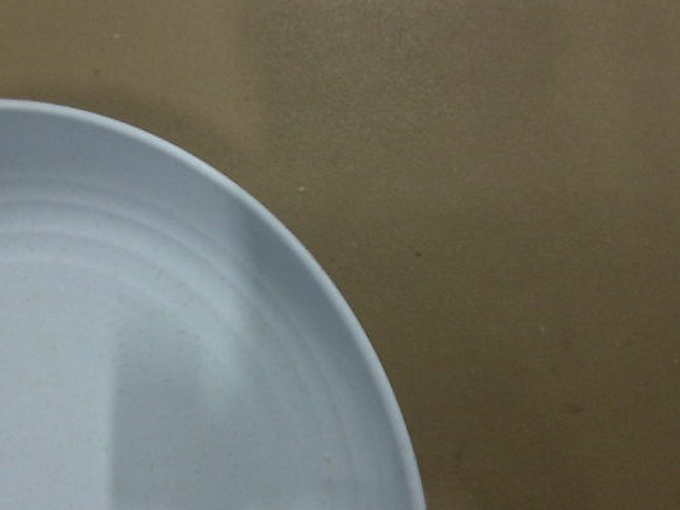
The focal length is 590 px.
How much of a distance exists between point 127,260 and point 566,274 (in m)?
0.123

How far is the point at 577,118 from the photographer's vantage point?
0.167 m

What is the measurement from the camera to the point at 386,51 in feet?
0.568

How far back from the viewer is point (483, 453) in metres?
0.163

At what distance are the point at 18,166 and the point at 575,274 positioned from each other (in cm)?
15.7

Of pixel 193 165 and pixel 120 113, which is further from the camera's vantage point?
pixel 120 113

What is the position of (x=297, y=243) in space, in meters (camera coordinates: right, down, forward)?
(-0.010, -0.003, 0.142)

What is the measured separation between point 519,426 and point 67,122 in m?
0.145

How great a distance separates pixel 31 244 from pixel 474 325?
0.422ft

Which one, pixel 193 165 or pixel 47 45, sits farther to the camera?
pixel 47 45

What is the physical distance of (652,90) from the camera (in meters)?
0.166

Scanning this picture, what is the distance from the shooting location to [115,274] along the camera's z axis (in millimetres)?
167

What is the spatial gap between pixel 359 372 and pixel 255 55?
0.099m

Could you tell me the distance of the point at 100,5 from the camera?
0.181m

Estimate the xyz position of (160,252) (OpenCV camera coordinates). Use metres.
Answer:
(-0.050, -0.001, 0.163)

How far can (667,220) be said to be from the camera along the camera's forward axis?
0.164 metres

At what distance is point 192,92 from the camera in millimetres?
177

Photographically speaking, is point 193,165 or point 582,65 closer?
point 193,165

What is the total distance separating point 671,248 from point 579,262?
0.025m

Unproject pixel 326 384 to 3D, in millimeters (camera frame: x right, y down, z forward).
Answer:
(-3, 33, 152)

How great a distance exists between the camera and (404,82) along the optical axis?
172mm
